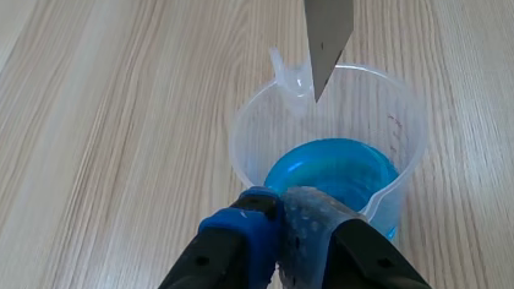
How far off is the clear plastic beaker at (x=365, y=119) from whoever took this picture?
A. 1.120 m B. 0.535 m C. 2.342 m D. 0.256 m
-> D
